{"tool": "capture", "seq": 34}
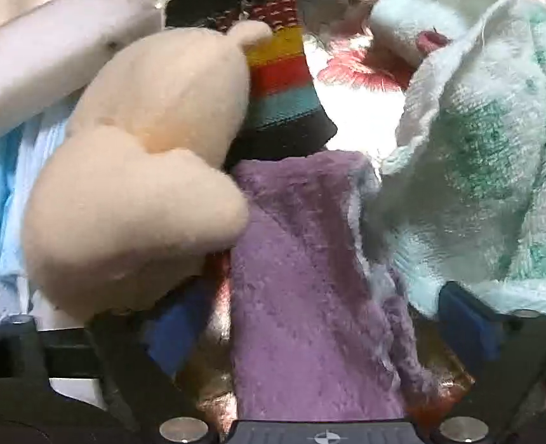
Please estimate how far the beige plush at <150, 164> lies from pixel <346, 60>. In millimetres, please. Roughly 136 millimetres.
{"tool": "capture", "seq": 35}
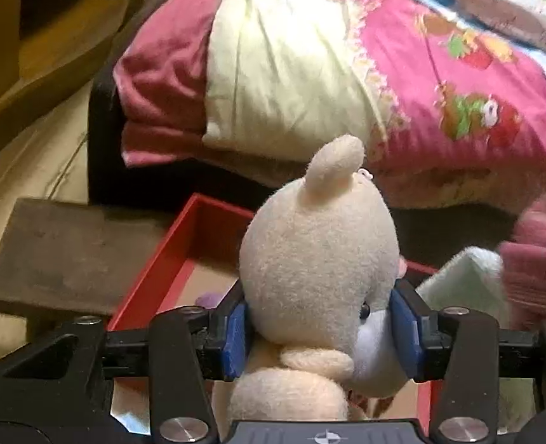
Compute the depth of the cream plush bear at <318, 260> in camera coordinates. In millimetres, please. Roughly 115 millimetres.
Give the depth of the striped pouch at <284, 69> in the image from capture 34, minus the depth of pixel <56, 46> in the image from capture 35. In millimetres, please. -861 millimetres.
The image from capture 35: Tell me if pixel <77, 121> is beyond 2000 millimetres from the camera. No.
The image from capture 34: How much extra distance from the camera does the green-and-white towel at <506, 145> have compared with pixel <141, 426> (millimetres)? Roughly 73 millimetres.
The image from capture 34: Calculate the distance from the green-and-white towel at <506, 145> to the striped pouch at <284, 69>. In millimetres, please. Roughly 81 millimetres.
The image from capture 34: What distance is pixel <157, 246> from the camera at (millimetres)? Roughly 107 millimetres.
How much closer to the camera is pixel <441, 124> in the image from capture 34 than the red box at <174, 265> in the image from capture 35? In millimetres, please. 311 millimetres.
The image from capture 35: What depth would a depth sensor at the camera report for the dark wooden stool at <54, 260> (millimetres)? Roughly 452 millimetres.
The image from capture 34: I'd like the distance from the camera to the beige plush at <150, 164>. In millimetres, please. Roughly 110 millimetres.
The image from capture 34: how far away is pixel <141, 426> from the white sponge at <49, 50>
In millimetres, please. Roughly 163 millimetres.
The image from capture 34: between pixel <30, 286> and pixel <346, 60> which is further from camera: Pixel <346, 60>.
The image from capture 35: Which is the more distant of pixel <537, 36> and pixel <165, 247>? Pixel <537, 36>.
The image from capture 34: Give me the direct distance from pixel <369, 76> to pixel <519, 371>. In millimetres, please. Roughly 166 millimetres.
